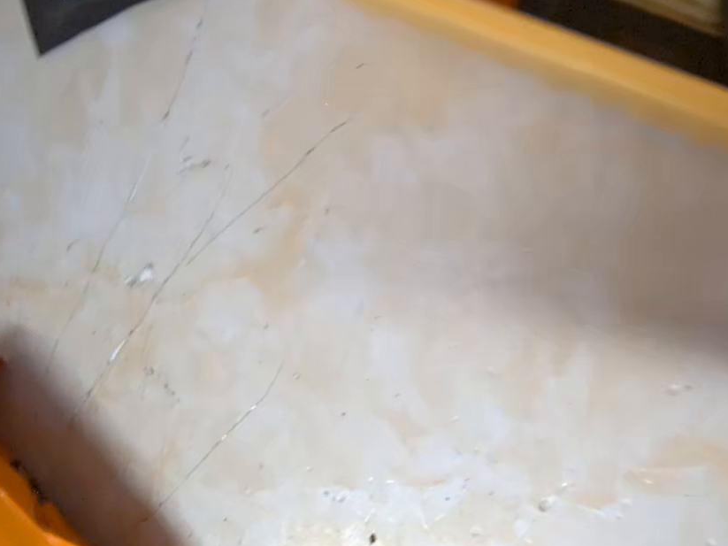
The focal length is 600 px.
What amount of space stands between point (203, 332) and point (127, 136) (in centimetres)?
7.9

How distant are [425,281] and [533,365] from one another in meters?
0.047

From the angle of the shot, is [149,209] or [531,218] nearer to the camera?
[531,218]

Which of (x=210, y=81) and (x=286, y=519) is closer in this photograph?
(x=286, y=519)

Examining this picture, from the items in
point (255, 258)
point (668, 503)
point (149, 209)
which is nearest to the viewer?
point (668, 503)

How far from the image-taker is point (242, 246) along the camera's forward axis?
9.60 inches

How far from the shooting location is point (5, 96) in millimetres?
296

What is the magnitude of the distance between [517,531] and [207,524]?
0.126 metres

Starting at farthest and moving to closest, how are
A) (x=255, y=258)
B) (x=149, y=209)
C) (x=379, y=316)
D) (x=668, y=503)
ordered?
(x=149, y=209), (x=255, y=258), (x=379, y=316), (x=668, y=503)

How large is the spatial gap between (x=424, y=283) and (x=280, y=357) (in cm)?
6.3

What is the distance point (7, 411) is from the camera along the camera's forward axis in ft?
0.947

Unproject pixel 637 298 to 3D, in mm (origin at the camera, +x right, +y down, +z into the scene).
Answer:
(89, 7, 181)

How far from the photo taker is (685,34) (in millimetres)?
163

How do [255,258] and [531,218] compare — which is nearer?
[531,218]

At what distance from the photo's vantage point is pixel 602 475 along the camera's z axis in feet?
0.594

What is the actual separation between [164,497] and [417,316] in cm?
12.9

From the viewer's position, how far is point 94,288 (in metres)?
0.272

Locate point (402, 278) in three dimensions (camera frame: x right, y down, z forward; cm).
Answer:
(1.5, 0.3, 21.6)

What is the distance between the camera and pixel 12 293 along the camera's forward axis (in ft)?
0.952

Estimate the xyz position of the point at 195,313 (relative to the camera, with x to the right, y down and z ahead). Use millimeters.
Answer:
(-63, 17, 251)

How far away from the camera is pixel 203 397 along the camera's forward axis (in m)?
0.248

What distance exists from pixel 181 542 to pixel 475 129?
0.622ft

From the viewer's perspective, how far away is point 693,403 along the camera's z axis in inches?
6.73
